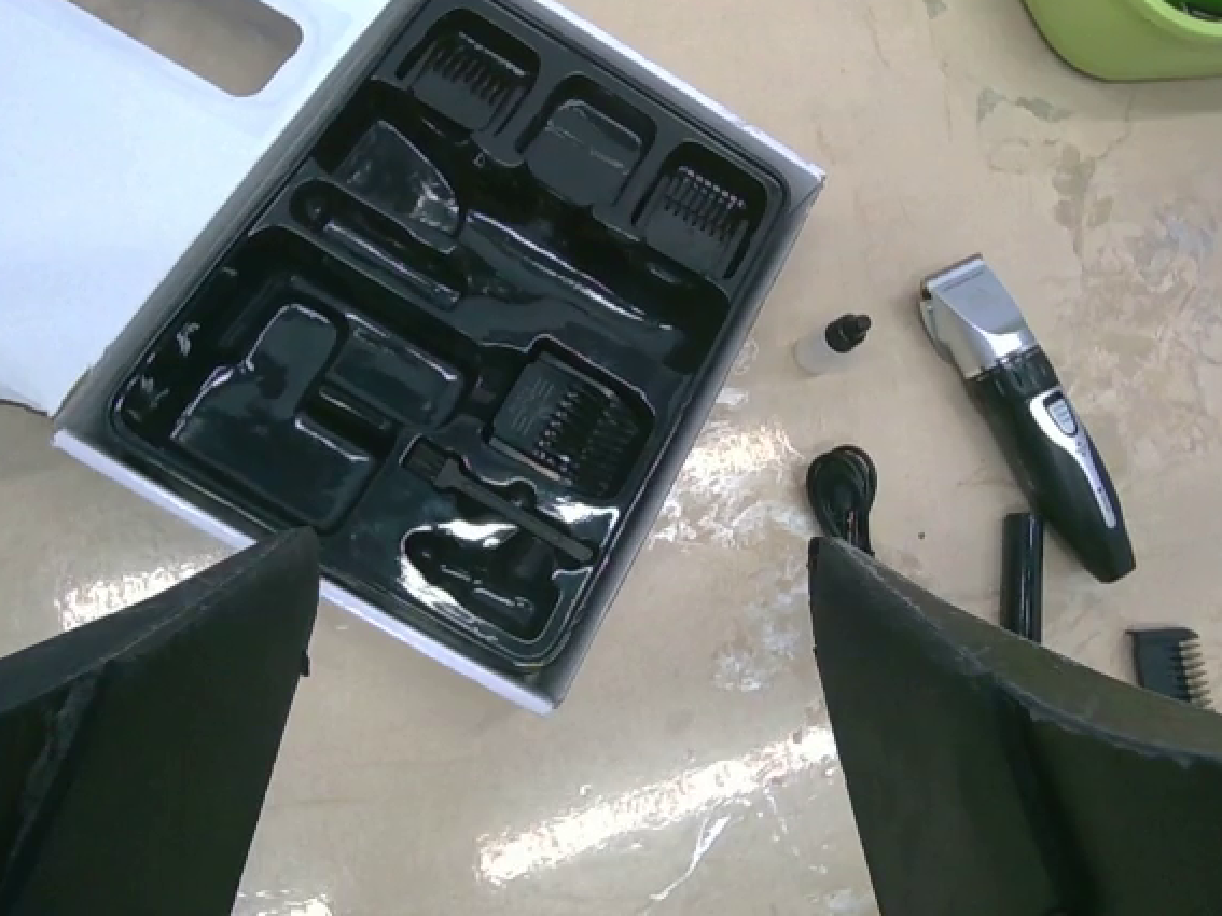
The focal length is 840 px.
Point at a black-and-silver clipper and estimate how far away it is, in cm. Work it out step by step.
Location: (973, 322)
Endpoints: (943, 271), (1125, 573)
Size in pixels = √((1125 − 943)² + (573 − 271)²) = 353 px
Actual size ≈ 17.9 cm
Depth = focal length × actual size / size in pixels = 840 × 17.9 / 353 = 42.6 cm
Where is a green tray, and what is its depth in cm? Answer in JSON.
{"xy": [1102, 20], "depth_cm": 48.1}
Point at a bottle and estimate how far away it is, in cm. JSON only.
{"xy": [820, 350], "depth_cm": 43.6}
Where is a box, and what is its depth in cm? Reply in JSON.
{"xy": [412, 345], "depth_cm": 35.4}
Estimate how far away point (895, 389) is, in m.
0.45
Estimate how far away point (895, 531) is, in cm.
42.7
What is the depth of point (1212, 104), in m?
0.56
